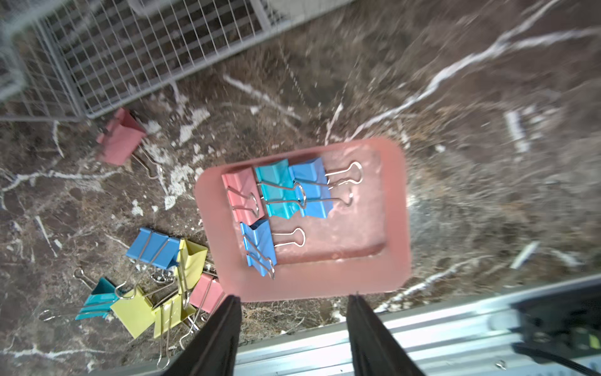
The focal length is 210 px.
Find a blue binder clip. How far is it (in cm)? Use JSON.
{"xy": [274, 178], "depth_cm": 19.3}
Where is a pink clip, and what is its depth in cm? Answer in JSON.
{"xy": [238, 182], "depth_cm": 20.1}
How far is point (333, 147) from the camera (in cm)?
20.5
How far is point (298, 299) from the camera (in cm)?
25.2
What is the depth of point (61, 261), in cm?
28.2
